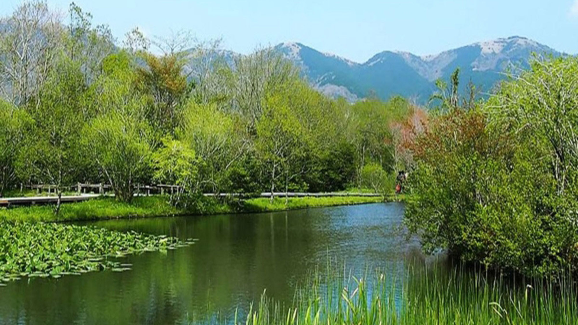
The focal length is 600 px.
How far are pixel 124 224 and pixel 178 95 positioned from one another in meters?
17.1

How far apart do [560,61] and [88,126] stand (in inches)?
1115

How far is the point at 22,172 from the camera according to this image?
34219 millimetres

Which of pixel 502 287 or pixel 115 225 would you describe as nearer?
pixel 502 287

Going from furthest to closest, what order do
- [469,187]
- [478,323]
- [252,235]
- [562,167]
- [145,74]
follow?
[145,74], [252,235], [469,187], [562,167], [478,323]

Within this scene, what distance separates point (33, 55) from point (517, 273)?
41787mm

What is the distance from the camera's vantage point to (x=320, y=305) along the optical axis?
432 inches

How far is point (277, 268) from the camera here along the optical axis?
20375 millimetres

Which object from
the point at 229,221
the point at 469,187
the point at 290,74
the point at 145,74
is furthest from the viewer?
the point at 290,74

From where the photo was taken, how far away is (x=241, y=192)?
145 ft

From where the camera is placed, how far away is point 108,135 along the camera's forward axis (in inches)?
1448

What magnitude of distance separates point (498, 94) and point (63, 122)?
2414cm

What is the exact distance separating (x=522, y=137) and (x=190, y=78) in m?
49.5

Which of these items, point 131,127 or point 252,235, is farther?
point 131,127

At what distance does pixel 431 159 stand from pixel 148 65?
100ft

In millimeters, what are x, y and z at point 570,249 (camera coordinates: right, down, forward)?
(6985, 2155, 14867)

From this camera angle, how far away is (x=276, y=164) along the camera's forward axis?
51.1 meters

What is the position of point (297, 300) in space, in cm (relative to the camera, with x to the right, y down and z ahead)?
(21, 354, 1531)

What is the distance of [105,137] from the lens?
121 feet

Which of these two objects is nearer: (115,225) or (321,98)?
(115,225)

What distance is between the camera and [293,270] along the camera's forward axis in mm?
19859

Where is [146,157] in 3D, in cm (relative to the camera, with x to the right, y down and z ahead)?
(-903, -29, 3788)

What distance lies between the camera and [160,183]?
45.1 meters
